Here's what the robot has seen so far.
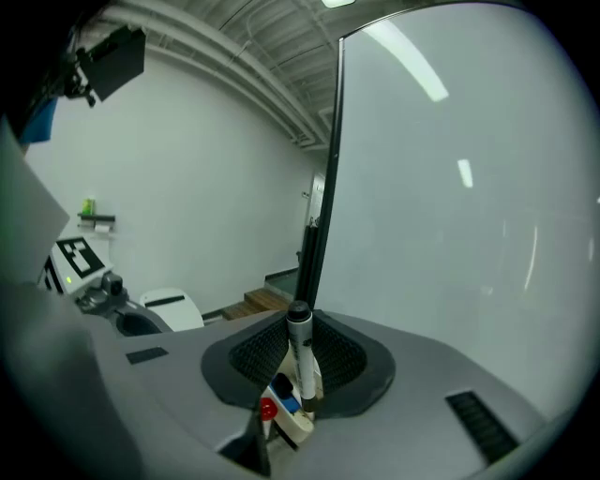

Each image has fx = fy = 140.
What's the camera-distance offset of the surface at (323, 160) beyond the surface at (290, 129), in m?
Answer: 1.12
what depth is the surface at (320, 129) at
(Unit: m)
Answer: 1.71
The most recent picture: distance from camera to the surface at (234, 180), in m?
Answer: 1.36
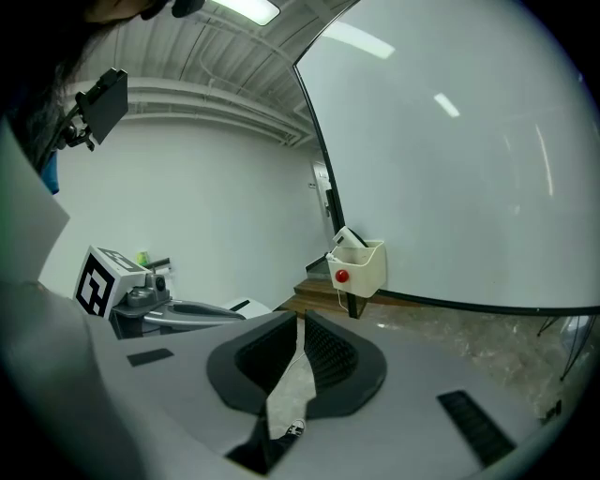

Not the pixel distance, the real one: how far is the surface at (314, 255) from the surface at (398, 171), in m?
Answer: 2.29
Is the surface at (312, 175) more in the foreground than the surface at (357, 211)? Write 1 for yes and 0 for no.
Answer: 0
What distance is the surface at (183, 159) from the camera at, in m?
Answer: 1.07
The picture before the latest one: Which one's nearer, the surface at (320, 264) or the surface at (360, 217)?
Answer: surface at (360, 217)
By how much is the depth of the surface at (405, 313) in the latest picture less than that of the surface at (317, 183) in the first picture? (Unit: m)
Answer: 1.66
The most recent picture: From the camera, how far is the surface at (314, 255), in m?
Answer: 2.51
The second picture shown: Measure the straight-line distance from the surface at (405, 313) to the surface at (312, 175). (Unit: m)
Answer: 2.77
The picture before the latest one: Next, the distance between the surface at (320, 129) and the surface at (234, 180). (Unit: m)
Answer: 1.41
